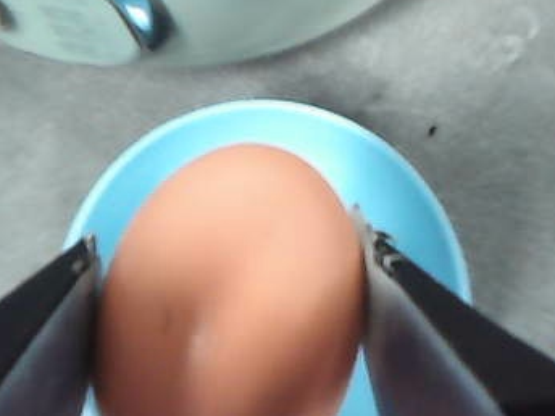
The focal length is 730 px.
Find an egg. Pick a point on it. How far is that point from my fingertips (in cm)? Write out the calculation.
Where the fingertips would meet: at (230, 254), depth: about 13.4 cm
Egg: at (229, 318), depth: about 10.0 cm
Ahead = object depth - fingertip depth = 10.0 - 13.4 = -3.4 cm
Right of the fingertips: about 0.0 cm
Down from the fingertips: about 0.2 cm
Total distance = sqrt(ahead^2 + right^2 + down^2) = sqrt((-3.4)^2 + 0.0^2 + 0.2^2) = 3.4 cm
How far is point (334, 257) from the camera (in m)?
0.112
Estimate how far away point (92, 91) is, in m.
0.289
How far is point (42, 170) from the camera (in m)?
0.283
